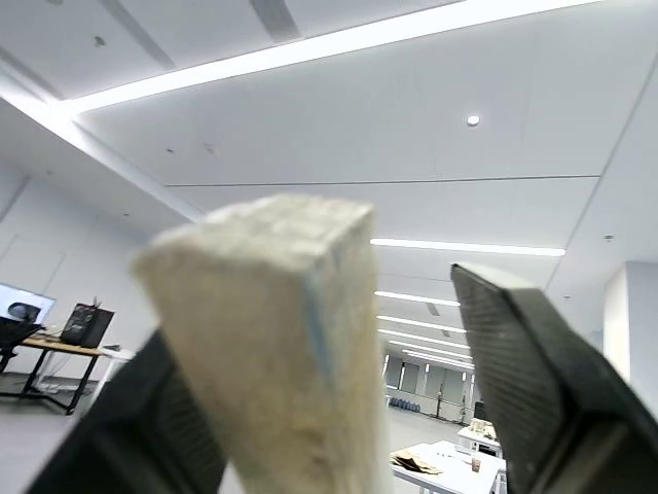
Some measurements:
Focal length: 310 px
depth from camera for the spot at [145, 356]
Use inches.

Around 2.5 inches

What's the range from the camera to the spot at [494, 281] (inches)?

Around 2.9 inches

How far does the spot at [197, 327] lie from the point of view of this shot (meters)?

Around 0.063 meters

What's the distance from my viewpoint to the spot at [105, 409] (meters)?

Around 0.053 meters

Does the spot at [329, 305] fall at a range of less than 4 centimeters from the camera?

No

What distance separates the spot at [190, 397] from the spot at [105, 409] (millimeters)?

Around 17 millimeters

